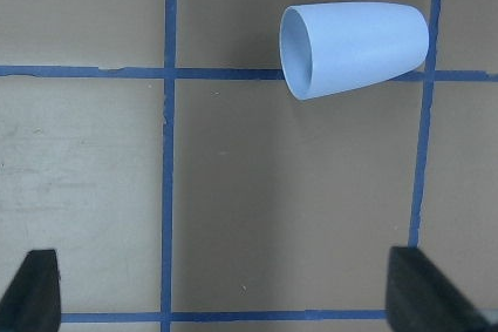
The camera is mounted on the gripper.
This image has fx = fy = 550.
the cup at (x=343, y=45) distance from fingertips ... 0.31m
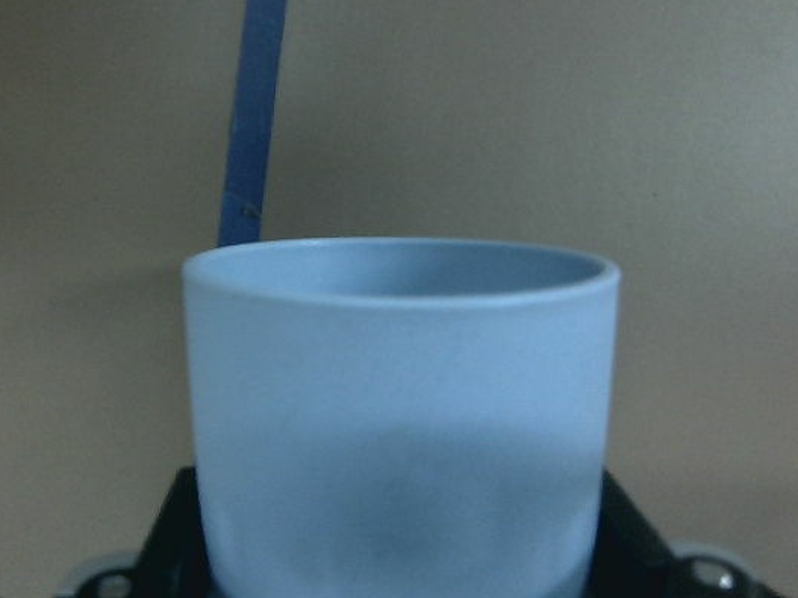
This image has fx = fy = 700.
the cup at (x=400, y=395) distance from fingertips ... 0.06m
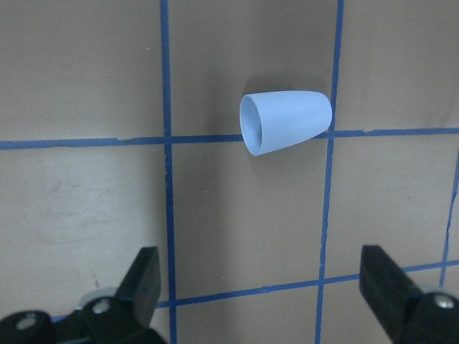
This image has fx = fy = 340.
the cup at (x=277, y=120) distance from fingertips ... 0.26m
